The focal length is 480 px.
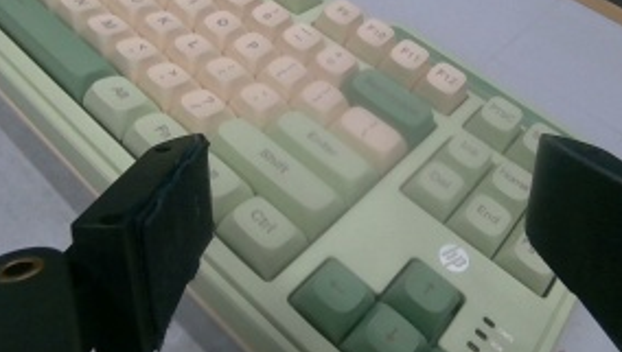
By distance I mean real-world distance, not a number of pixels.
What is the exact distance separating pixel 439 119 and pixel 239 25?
0.302 feet

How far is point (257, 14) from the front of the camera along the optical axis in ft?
0.671

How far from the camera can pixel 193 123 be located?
0.165m

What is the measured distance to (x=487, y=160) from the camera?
172 mm

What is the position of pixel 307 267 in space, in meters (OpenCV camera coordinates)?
(-0.001, 0.027, 0.144)

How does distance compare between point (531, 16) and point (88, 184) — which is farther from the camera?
point (531, 16)

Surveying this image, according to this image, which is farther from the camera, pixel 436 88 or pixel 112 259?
pixel 436 88

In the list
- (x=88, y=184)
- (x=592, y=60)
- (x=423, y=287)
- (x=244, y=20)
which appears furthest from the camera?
(x=592, y=60)

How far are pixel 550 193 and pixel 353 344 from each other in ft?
0.218

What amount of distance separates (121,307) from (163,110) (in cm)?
11.4

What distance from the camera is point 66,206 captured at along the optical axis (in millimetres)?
167

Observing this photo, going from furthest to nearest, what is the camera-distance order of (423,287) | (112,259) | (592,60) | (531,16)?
(531,16)
(592,60)
(423,287)
(112,259)

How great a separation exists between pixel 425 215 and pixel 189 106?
0.090 m

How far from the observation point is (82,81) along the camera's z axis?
6.63 inches

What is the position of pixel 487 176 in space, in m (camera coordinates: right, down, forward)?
(0.064, 0.000, 0.171)

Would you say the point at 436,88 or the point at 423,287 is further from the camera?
the point at 436,88

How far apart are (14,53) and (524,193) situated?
193 millimetres

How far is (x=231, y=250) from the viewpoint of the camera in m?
0.146

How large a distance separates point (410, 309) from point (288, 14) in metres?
0.135

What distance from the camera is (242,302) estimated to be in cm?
13.6

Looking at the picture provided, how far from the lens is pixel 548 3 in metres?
0.354

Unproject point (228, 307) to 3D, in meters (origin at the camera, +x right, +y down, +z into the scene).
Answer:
(-0.023, 0.037, 0.138)

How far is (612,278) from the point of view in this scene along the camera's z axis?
2.97 inches
